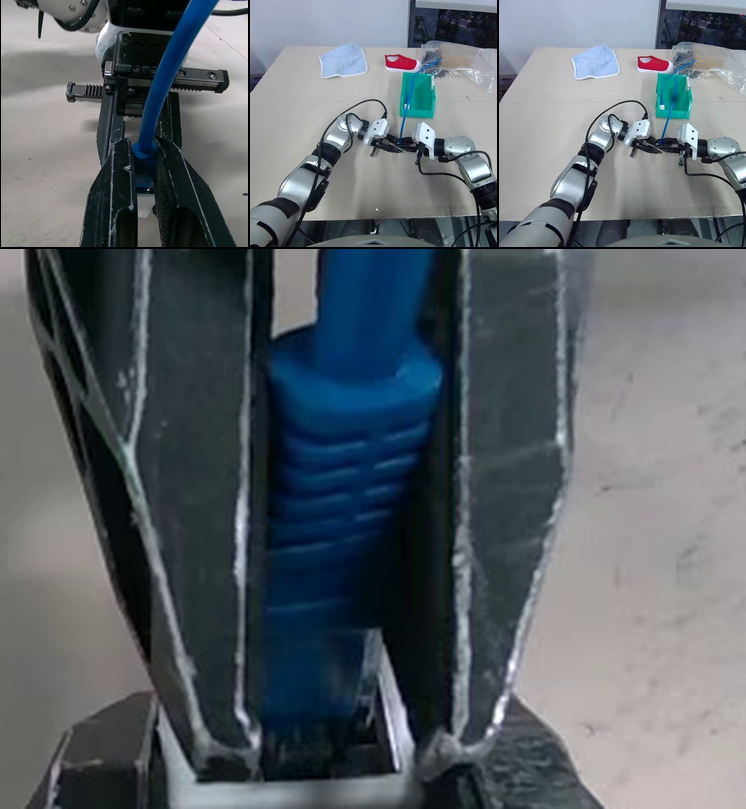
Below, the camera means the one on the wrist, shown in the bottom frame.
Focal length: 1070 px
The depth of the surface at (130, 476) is 6.4 cm.
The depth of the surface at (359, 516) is 7.1 cm.
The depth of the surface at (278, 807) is 7.6 cm.
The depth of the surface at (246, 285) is 6.8 cm.
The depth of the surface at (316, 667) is 8.0 cm.
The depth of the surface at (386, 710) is 8.2 cm.
